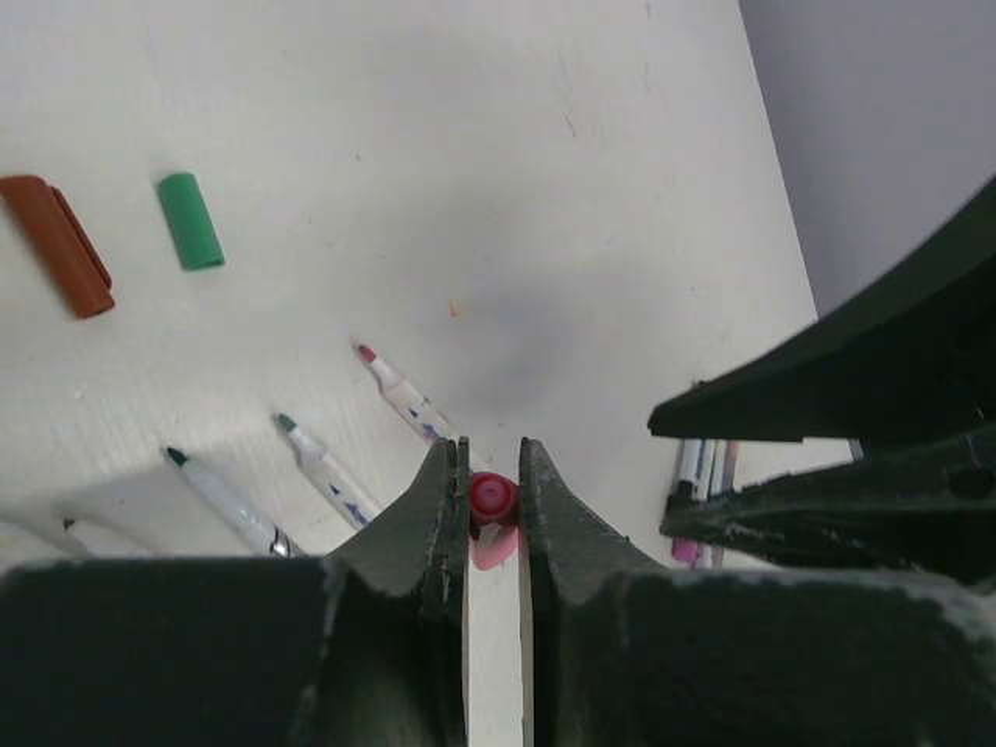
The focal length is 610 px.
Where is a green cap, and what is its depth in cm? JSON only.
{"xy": [192, 218], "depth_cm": 19.8}
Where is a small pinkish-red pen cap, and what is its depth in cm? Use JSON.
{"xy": [494, 498], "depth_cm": 12.8}
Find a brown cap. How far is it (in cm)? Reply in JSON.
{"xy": [58, 243], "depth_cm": 17.3}
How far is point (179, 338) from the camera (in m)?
0.199
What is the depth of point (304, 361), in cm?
22.6
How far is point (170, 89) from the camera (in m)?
0.207
